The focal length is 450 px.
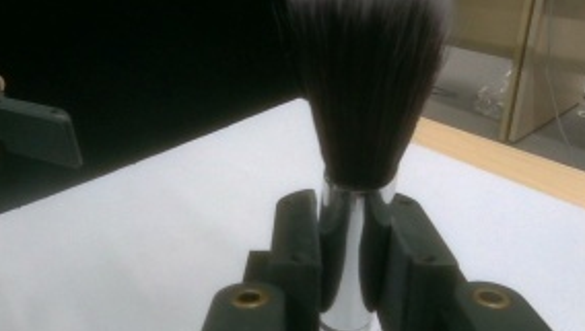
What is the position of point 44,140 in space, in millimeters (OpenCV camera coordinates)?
(-107, -10, 196)

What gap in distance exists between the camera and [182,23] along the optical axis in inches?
40.23

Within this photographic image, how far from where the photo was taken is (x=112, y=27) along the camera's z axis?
35.37 inches

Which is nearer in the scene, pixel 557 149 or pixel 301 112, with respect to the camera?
pixel 301 112

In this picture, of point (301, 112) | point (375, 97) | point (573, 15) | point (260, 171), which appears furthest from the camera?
point (573, 15)

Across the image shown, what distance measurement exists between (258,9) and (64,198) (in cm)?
88.9

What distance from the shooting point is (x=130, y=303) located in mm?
326

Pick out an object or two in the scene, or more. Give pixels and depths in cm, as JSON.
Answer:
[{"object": "makeup brush", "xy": [367, 81], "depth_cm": 7.2}]

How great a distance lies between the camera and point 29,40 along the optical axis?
2.629ft

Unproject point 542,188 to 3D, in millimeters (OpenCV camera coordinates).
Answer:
(249, 23, 436)

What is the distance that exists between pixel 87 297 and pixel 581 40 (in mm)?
1602

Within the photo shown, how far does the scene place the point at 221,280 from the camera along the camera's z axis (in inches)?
13.31

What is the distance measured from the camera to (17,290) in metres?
0.349

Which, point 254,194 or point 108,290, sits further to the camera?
point 254,194

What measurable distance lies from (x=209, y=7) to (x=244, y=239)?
32.79 inches

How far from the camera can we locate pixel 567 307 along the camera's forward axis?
28.6 centimetres

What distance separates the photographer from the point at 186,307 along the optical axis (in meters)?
0.318

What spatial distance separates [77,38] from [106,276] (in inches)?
25.51
